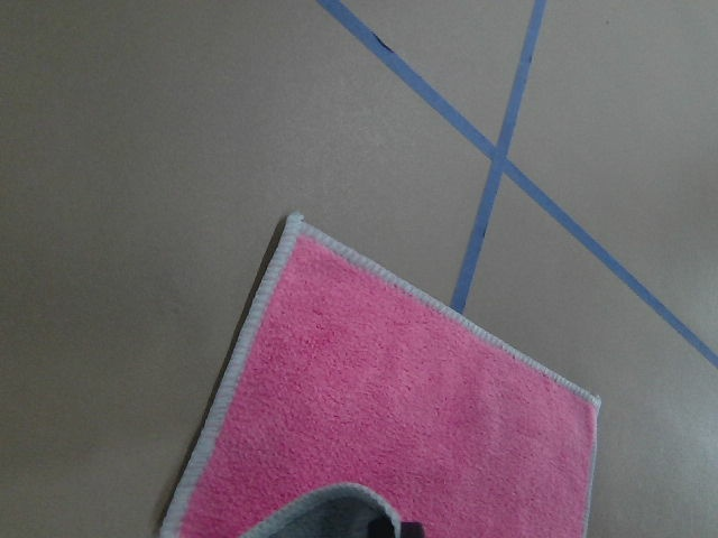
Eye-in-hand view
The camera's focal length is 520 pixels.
Looking through the camera, the surface at (101, 18) is about 18.8 cm away.
The surface at (228, 224) appears at a camera distance of 20.7 cm.
The distance separating the surface at (397, 280) and the surface at (481, 444) is roughly 9.7 cm.
Of the surface at (344, 461) and the surface at (481, 444), the one farther from the camera is the surface at (481, 444).
